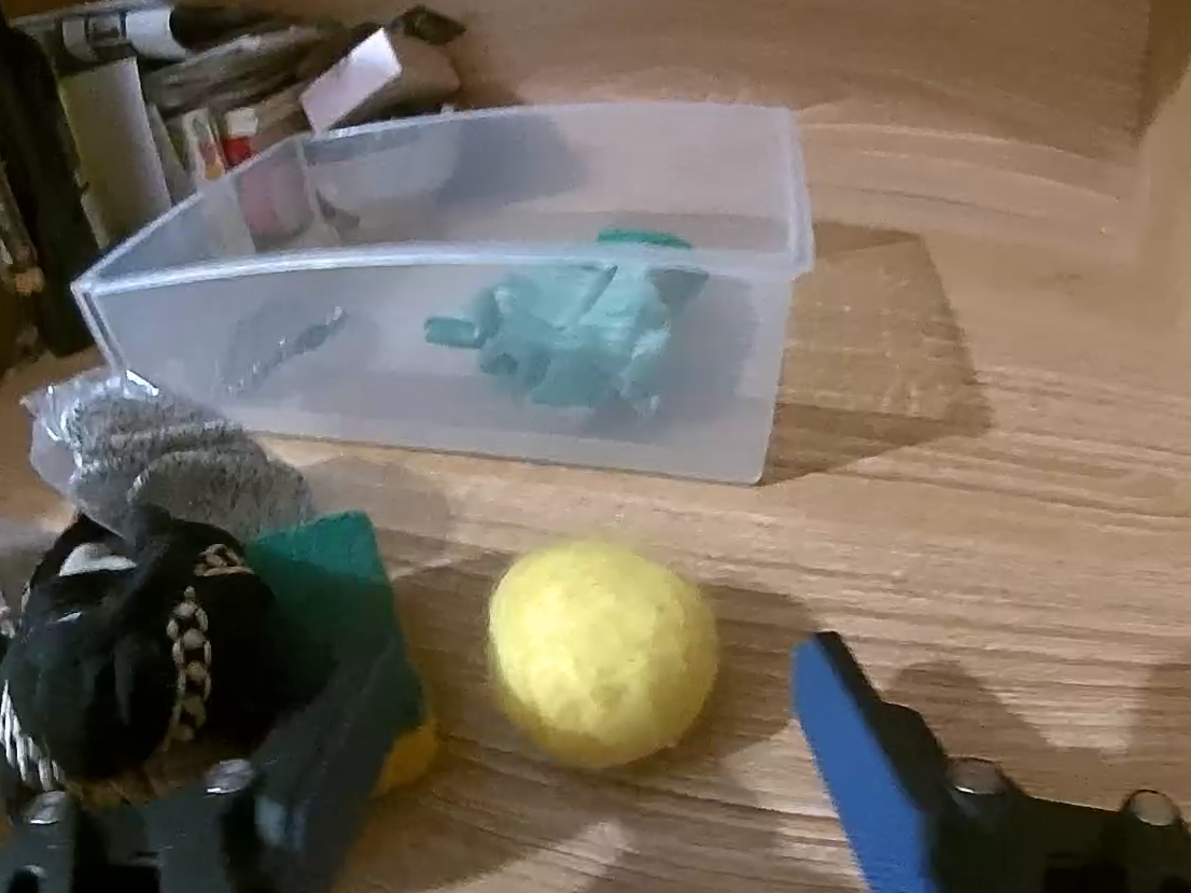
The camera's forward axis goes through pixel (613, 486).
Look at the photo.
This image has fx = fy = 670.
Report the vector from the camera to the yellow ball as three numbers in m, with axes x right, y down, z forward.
(0.000, 0.030, 0.119)
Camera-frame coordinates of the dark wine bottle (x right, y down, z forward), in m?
(-0.320, -0.160, 0.274)
